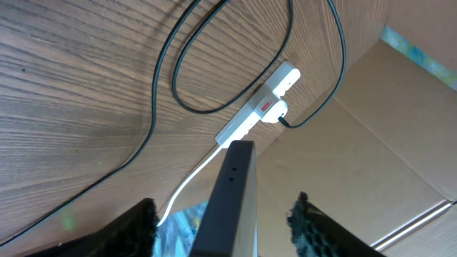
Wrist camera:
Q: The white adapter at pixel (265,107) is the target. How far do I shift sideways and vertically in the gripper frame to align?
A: Shift 0.064 metres right and 0.072 metres down.
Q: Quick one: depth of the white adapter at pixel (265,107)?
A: 0.403 metres or so.
